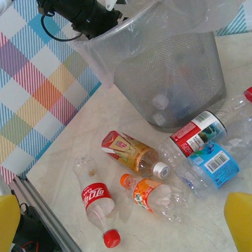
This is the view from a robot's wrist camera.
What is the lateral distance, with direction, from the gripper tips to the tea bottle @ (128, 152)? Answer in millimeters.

Measured sideways from the fingers, the position of the tea bottle @ (128, 152) is 20 millimeters right.

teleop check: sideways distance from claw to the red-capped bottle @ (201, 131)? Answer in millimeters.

Compared with the fingertips, the red-capped bottle @ (201, 131) sits off to the side by 154 millimeters right.

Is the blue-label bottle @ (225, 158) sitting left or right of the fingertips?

With the gripper as reference, the blue-label bottle @ (225, 158) sits to the right.

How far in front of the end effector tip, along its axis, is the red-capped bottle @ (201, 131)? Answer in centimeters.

Moving straight along its axis, the tool tip reaches the level of the red-capped bottle @ (201, 131) after 27.3 centimeters.

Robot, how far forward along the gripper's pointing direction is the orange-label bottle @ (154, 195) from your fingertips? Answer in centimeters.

Counting only the direction the gripper points, the orange-label bottle @ (154, 195) is ahead of the jaw tips by 19.7 centimeters.

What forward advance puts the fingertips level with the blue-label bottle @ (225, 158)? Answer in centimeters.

The along-axis distance from the fingertips to the blue-label bottle @ (225, 158) works out to 20.1 centimeters.

